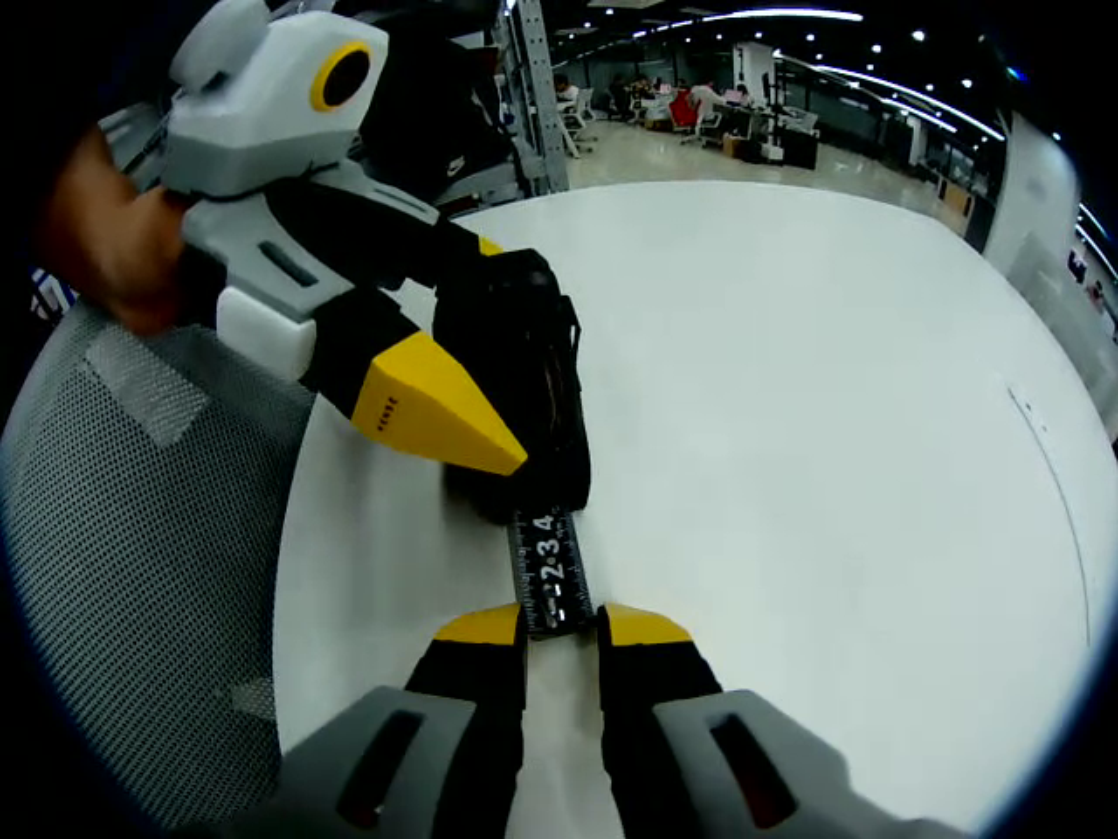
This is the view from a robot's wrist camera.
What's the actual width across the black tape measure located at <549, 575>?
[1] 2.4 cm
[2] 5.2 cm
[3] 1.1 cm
1
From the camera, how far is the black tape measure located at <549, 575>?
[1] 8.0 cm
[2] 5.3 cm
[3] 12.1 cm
3
